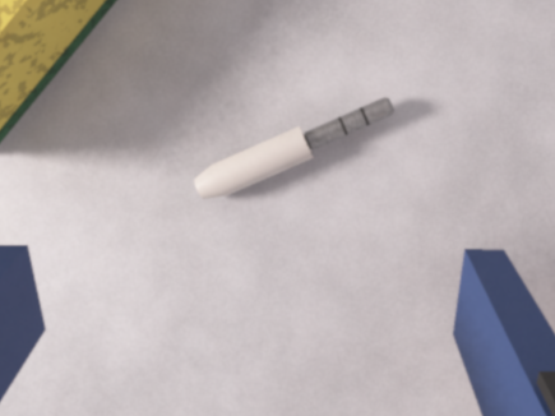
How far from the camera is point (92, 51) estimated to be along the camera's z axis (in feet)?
0.652

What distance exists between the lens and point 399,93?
0.191 meters

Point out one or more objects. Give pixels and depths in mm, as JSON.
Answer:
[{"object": "plug", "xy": [283, 151], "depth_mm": 185}]

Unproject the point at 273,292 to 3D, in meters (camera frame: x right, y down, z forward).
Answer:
(-0.001, 0.029, 0.202)

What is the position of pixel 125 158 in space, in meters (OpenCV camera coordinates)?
(-0.053, -0.017, 0.202)

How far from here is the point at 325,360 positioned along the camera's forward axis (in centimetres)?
20.3

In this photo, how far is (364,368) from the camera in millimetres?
202

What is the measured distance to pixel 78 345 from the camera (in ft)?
0.694

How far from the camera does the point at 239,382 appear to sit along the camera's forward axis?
207 mm

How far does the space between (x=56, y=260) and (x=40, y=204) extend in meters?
0.021

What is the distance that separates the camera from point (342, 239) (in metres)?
0.198

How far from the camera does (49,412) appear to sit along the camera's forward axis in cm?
21.5
